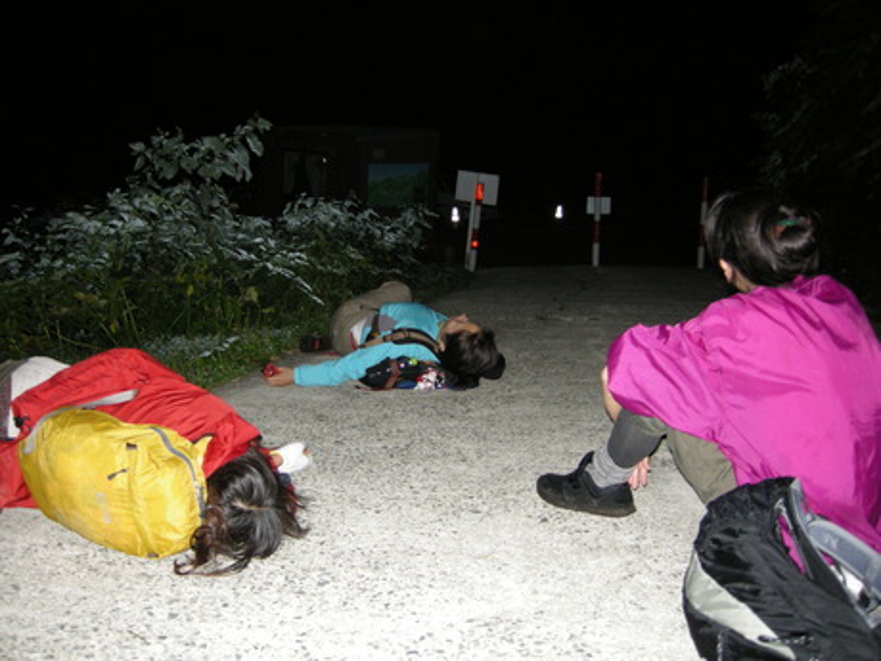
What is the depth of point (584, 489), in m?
2.33
